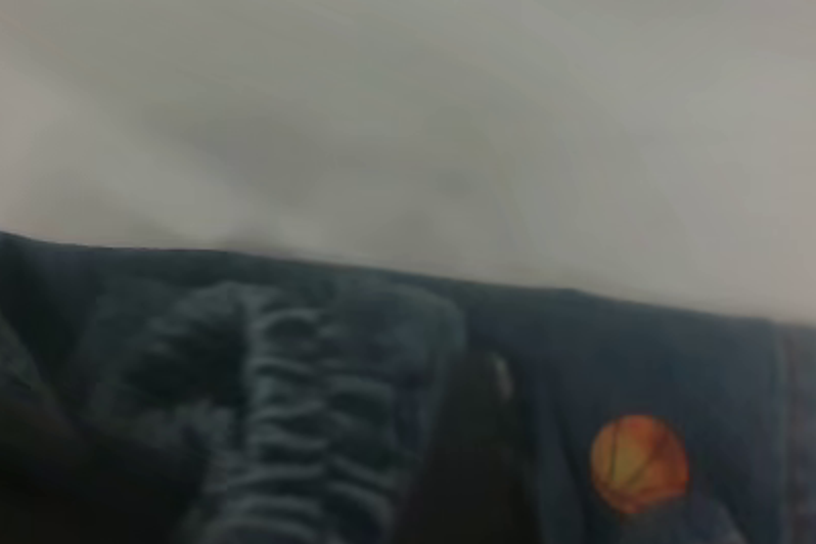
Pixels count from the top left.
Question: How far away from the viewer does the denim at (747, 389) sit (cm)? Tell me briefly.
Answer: The distance from the camera to the denim at (747, 389) is 36.7 cm.

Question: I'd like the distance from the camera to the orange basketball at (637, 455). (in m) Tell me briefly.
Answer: From the viewpoint of this photo, the orange basketball at (637, 455) is 0.362 m away.

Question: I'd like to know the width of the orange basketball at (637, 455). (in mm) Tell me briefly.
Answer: Measured across, the orange basketball at (637, 455) comes to 26 mm.

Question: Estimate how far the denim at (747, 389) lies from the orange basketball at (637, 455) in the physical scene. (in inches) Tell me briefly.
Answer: The orange basketball at (637, 455) and the denim at (747, 389) are 1.5 in apart.

